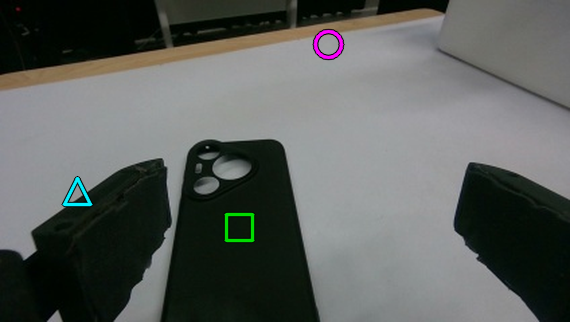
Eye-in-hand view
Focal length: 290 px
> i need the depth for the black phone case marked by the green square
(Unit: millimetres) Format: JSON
{"value_mm": 182}
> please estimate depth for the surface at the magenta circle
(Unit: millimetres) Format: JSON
{"value_mm": 426}
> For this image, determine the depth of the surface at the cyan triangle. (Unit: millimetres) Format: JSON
{"value_mm": 211}
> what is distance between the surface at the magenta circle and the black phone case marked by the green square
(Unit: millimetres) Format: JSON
{"value_mm": 337}
